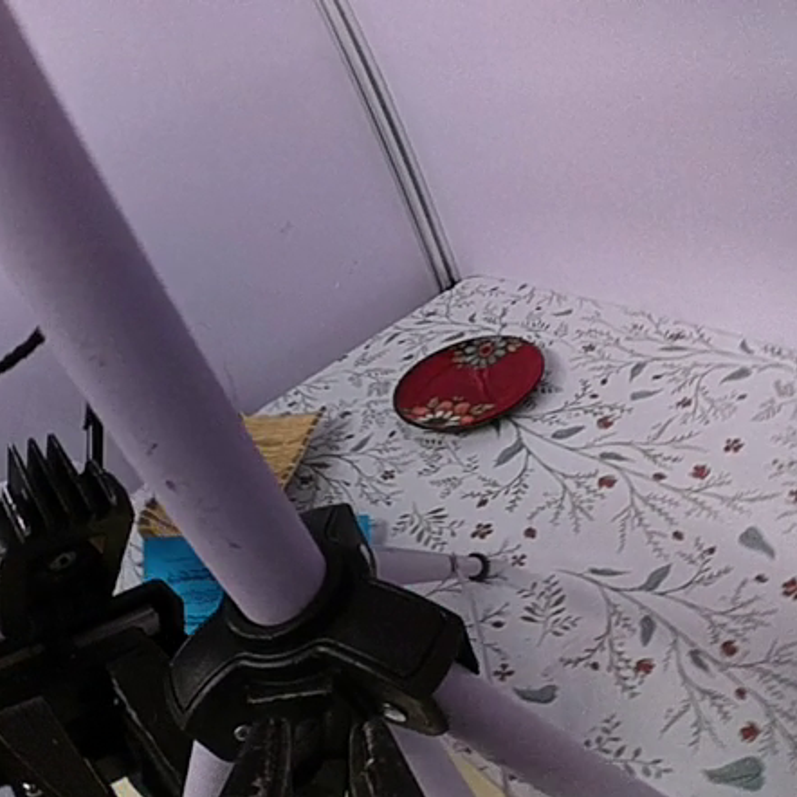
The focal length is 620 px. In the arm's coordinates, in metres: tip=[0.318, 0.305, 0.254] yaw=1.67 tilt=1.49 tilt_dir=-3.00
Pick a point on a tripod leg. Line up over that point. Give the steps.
Tripod leg: pixel (493, 722)
Spot straight below the gripper: below the picture
Offset right in the picture ≈ 0.026 m
Offset up in the picture ≈ 0.008 m
Picture right, in the arm's axes = (cos(yaw), sin(yaw)) = (cos(1.67), sin(1.67)) = (-0.099, 0.995)
Picture up, in the arm's axes = (-sin(yaw), cos(yaw)) = (-0.995, -0.099)
Move = offset right × picture right + offset up × picture up = 0.026 × (-0.099, 0.995) + 0.008 × (-0.995, -0.099) = (-0.011, 0.025) m
New position = tip + move = (0.318, 0.305) + (-0.011, 0.025) = (0.307, 0.330) m
Length of the move = √((-0.011)² + 0.025²) = 0.027 m
Lined up before moving (within 0.02 m)? 0.027 ≥ 0.02, so no
